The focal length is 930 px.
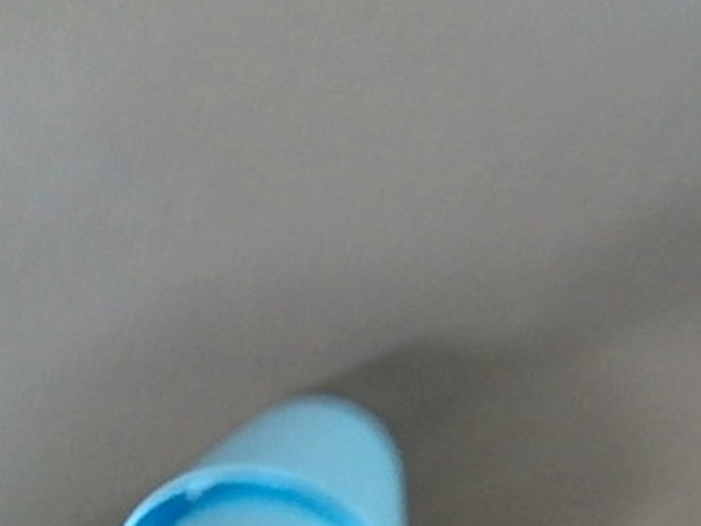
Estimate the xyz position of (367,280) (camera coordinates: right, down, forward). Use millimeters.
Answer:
(6, 6, 288)

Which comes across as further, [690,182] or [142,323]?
[142,323]

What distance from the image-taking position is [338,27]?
27.5 cm

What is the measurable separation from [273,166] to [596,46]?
0.334 feet

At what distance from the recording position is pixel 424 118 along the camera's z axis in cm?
27.5

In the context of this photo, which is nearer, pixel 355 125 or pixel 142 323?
pixel 355 125

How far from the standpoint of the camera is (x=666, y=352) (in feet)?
0.910

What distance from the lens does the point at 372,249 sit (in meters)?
0.286

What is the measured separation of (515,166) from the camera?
274mm

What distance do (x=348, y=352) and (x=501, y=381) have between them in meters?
0.049

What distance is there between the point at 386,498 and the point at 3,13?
0.183m

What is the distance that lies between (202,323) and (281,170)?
0.055 meters

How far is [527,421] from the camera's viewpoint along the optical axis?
28.9 cm

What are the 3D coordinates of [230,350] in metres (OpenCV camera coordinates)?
(-0.037, 0.028, 0.298)

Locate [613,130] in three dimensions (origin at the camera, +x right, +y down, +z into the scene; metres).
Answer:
(0.077, -0.039, 0.267)

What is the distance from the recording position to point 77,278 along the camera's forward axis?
0.301 meters

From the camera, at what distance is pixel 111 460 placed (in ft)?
1.021

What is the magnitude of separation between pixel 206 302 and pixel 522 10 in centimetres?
13.1

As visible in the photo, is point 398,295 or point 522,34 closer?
point 522,34

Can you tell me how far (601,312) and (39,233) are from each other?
0.177 m

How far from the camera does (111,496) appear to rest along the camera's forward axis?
0.314 meters
